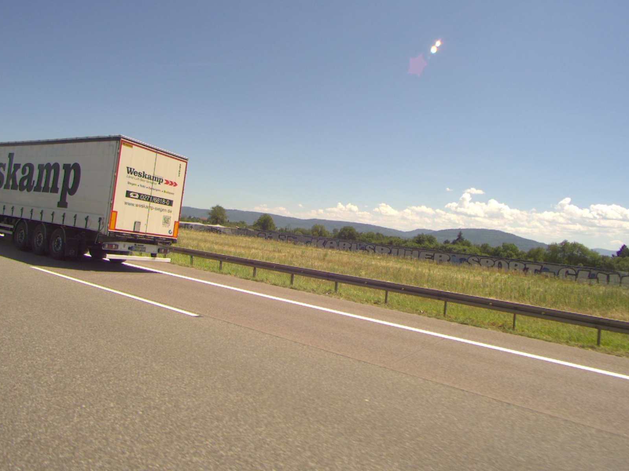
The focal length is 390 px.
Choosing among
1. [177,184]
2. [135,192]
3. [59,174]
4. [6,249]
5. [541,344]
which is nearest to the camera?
[541,344]

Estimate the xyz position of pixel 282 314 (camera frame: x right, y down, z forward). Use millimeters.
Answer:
(-721, 1701, 8570)

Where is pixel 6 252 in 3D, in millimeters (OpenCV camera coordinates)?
(-10745, 573, 13495)

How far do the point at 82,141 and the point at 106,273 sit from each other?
14.6 ft

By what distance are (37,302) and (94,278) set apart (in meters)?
3.84

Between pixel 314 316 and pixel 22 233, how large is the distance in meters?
13.6

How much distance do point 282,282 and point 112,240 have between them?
765 centimetres

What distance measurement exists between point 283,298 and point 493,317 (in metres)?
8.34

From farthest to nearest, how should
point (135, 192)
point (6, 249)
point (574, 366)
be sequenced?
point (6, 249) → point (135, 192) → point (574, 366)

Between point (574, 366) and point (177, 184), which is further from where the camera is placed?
point (177, 184)

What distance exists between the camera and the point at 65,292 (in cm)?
777

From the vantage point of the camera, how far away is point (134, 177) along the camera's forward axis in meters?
11.1

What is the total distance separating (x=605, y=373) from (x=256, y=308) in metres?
7.17

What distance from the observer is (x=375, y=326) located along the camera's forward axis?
8.68 meters

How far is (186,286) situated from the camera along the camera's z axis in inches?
438

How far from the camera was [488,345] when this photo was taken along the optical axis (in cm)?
858

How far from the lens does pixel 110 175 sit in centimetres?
1174

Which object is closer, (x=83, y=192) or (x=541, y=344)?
(x=541, y=344)

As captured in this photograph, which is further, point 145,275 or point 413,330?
point 145,275

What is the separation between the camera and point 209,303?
345 inches

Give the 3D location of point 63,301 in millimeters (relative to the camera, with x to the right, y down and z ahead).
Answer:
(-4470, 1136, 6870)

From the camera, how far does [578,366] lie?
25.2 ft

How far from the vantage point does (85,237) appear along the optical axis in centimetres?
1236
